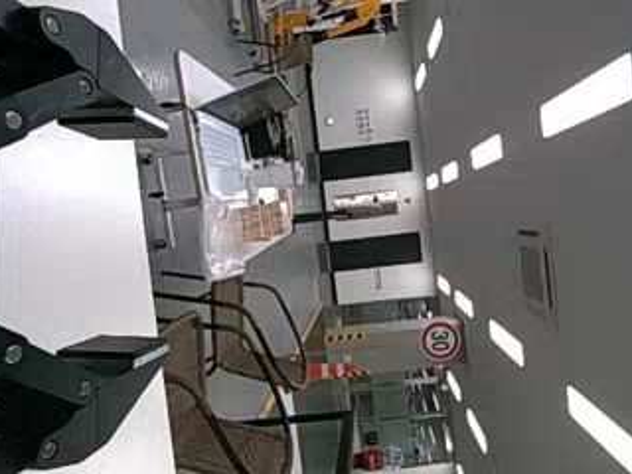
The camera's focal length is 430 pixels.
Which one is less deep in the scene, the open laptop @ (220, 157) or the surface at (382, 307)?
the open laptop @ (220, 157)
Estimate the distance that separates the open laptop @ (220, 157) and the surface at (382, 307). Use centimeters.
approx. 867.2 cm
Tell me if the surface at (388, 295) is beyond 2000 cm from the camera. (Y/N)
N
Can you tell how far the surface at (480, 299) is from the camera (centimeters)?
approx. 628.6 cm
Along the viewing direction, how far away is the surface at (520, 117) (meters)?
approx. 4.067 m
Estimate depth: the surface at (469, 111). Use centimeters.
approx. 589.7 cm
